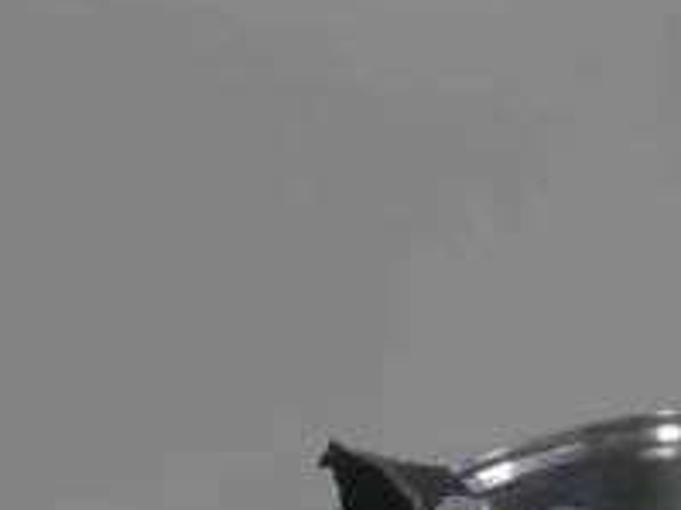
<question>How far from the camera would you say the point at (42, 268) is, in millimeters?</question>
<answer>607</answer>
<question>Give an estimate of the distance between the point at (138, 1) and the point at (42, 268). I need it in millimeters.</question>
<answer>155</answer>
<question>what is distance of the point at (662, 162) to the camera
I need it in millimeters.</question>
<answer>688</answer>
<question>How far back from the lens is the point at (179, 480), in millimeters?</question>
<answer>648</answer>
<question>Check whether the distance from the camera to the point at (138, 1) is below 290 mm.</question>
<answer>no</answer>
<question>Checking: how far is the point at (408, 364) from my camera right now, in millimeters?</question>
<answer>671</answer>
<question>The point at (155, 128) — depth, in millimeters?</question>
<answer>610</answer>
<question>What's the depth of the point at (330, 121) in this frame, in millimeters?</question>
<answer>635</answer>
